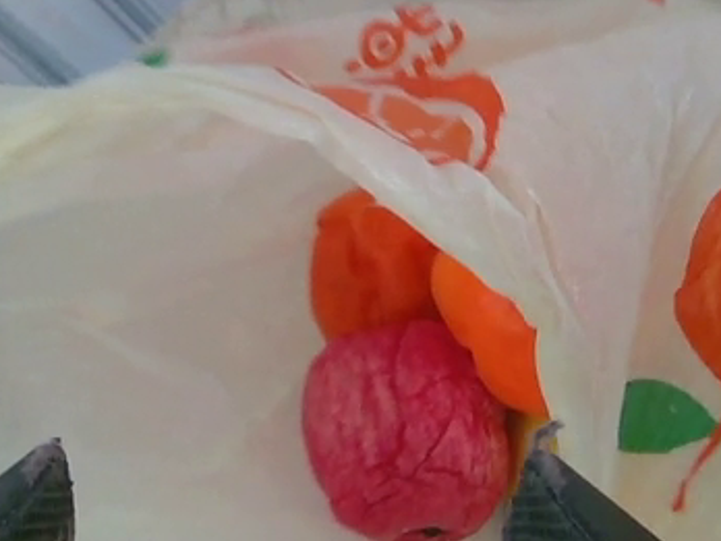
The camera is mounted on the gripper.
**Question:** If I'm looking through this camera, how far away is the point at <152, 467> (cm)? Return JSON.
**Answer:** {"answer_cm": 37.3}

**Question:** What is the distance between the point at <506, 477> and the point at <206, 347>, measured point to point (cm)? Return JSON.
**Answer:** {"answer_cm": 17.7}

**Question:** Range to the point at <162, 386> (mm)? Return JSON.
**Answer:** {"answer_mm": 385}

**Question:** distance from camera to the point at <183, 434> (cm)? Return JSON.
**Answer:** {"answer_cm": 37.4}

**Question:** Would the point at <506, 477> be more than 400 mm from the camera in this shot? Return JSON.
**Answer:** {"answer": false}

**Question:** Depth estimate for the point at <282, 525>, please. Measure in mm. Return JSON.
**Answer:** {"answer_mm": 337}

